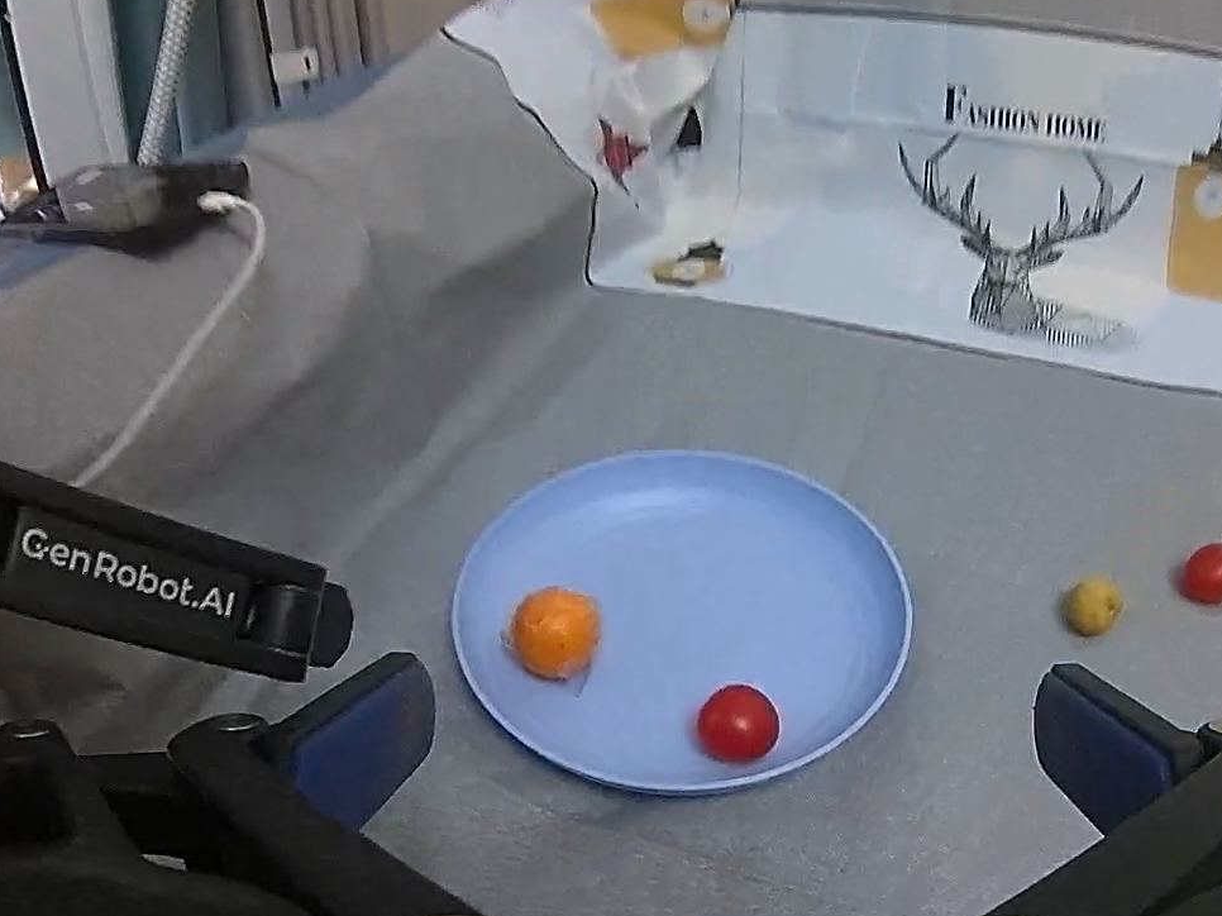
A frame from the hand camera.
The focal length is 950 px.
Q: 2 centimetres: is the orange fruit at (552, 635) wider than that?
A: yes
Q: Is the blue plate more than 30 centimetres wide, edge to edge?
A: no
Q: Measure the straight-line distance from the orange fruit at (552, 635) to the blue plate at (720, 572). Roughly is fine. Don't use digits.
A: ten centimetres
